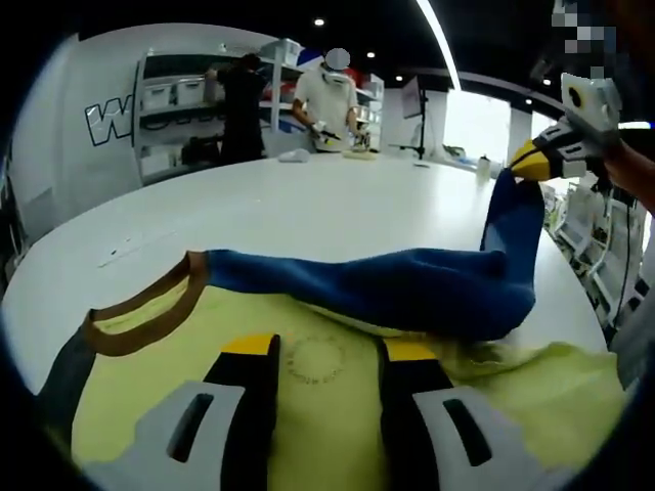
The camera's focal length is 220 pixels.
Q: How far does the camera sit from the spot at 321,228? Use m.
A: 0.269 m
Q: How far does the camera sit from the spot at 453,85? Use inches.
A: 138.2 in
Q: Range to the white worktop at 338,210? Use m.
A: 0.336 m
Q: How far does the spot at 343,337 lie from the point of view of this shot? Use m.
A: 0.122 m
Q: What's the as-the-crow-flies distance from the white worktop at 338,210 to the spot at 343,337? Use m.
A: 0.240 m
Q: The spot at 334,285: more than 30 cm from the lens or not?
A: no
